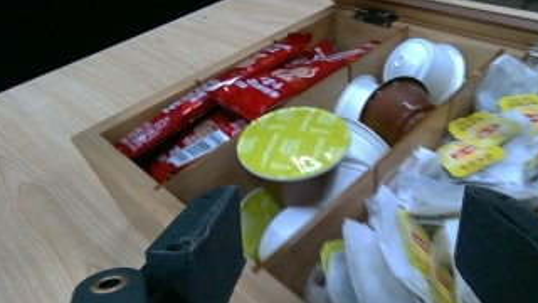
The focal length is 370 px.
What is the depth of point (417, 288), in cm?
12.4
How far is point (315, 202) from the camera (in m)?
0.176
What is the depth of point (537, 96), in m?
0.216
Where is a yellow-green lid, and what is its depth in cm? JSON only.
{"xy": [293, 143], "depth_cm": 16.6}
